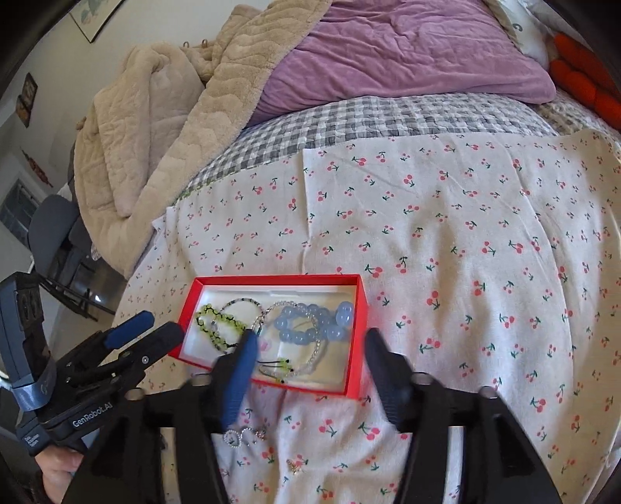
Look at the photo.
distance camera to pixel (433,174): 0.249 m.
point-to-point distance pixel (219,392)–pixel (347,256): 0.198 m.
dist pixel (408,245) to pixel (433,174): 0.109 m.
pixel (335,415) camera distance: 0.177 m.
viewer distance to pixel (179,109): 0.564 m.
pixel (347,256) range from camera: 0.248 m.
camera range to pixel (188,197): 0.414 m.
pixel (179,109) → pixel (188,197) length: 0.463 m.
